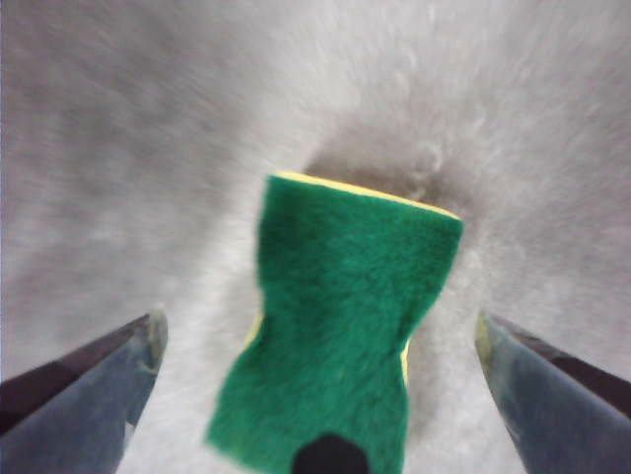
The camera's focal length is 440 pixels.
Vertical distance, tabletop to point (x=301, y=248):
1.4 in
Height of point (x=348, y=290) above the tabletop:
1.4 in
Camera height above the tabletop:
7.0 in
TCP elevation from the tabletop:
1.8 in
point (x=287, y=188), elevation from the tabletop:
1.4 in
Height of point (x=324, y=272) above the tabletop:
1.4 in
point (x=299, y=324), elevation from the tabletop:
1.3 in
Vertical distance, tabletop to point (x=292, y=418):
1.4 in
